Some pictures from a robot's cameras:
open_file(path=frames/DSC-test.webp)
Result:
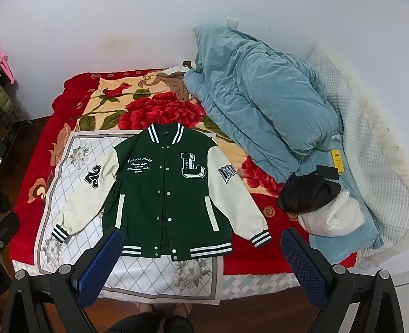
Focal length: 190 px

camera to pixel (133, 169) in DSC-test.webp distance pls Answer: 91.4 centimeters
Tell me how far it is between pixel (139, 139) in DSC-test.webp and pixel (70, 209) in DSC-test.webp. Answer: 54.4 centimeters
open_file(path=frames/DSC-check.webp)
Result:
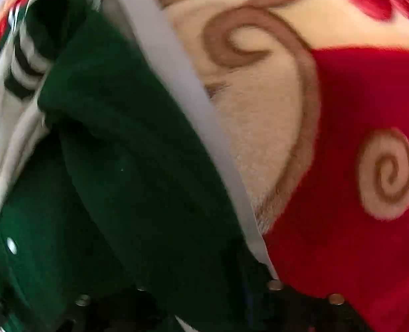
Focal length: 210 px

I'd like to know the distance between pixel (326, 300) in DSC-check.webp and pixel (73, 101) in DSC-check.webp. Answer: 17.3 centimeters
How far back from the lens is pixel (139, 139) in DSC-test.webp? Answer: 102.1 centimeters
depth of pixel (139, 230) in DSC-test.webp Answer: 75.0 centimeters
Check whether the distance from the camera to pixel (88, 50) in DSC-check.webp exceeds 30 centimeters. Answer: no
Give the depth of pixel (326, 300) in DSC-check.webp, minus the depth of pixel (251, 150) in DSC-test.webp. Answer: -98.5 centimeters
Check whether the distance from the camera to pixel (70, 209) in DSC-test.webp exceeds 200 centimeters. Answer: no
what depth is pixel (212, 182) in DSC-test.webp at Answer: 93.5 centimeters
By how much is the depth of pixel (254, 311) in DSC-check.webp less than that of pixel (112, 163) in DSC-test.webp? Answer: 84.6 centimeters
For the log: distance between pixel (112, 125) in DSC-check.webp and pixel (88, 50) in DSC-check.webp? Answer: 6.7 centimeters
